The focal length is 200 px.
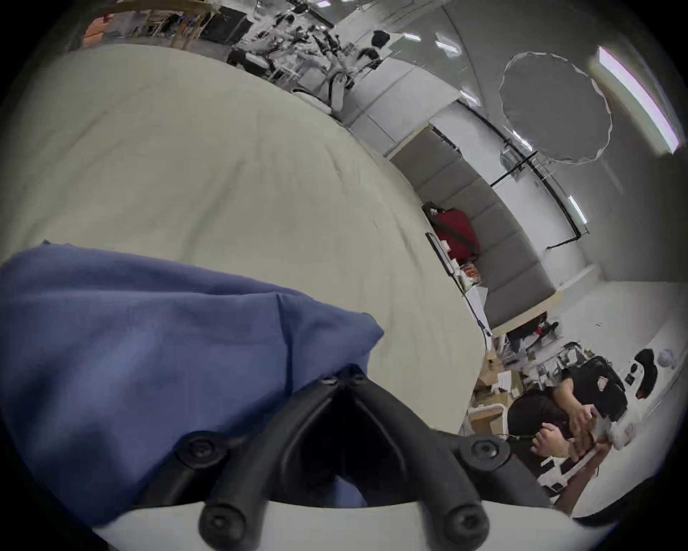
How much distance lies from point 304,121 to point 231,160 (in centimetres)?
37.9

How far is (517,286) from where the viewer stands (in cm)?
66.7

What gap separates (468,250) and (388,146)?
2.344m

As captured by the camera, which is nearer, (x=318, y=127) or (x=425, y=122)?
(x=318, y=127)

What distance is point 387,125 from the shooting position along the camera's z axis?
2.341 m

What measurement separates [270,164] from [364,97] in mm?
3686

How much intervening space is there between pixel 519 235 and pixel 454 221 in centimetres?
31.3

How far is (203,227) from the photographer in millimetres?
113

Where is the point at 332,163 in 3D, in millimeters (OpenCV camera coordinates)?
(-23, -218, 357)

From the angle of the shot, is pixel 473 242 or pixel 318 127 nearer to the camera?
pixel 318 127

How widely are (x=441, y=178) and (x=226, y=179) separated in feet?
3.475

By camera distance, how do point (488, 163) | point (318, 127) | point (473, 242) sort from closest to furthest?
point (318, 127) → point (473, 242) → point (488, 163)

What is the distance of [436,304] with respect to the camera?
35.7cm

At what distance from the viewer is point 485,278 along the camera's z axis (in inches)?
30.20

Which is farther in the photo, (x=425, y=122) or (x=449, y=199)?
(x=425, y=122)

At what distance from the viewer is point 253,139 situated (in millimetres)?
211

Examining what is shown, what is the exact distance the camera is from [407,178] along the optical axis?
1048mm

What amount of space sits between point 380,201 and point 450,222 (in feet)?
1.644

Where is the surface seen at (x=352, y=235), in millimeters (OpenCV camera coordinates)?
(11, -52, 255)

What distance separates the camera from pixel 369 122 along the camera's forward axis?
2515mm

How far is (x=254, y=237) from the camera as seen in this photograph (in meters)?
0.143

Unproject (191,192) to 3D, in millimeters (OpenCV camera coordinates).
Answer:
(-114, -62, 116)

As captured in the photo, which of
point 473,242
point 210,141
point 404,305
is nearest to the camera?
point 210,141
